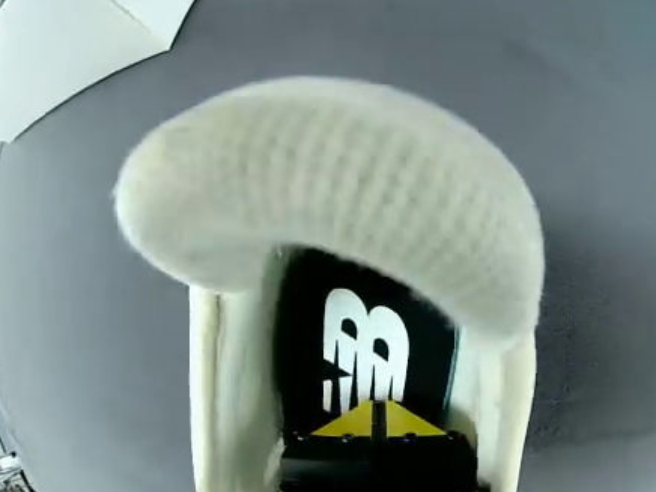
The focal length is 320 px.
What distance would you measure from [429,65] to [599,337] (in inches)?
6.28

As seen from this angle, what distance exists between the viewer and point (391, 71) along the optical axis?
0.14m

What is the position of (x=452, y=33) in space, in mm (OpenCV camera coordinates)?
(59, -116, 132)

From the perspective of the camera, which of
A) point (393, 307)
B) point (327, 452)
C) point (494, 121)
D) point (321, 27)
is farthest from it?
point (321, 27)

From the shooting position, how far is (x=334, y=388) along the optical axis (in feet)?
0.33

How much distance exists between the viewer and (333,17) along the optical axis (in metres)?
0.15

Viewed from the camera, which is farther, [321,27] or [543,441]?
[321,27]

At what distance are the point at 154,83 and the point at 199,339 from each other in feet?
0.66

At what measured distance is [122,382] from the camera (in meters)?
0.17

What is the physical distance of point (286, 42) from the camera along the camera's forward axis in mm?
152

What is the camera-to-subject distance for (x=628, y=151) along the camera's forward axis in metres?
0.11

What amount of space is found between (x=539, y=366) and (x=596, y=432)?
0.209 feet

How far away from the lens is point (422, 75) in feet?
0.44

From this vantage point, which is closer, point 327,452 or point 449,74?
point 327,452

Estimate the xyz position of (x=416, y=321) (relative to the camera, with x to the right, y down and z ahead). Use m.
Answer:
(0.027, 0.023, 0.092)

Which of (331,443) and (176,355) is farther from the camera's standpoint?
(176,355)

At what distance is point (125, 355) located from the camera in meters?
0.17

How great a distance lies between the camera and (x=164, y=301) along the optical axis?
0.527 ft

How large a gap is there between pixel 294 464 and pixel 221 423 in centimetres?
2.1

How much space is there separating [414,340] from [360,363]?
0.063ft

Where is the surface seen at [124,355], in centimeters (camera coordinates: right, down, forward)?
(-14.0, 6.6, 17.0)

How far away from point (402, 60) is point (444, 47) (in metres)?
0.02

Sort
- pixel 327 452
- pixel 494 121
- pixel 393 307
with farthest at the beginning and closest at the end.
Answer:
pixel 494 121 > pixel 393 307 > pixel 327 452
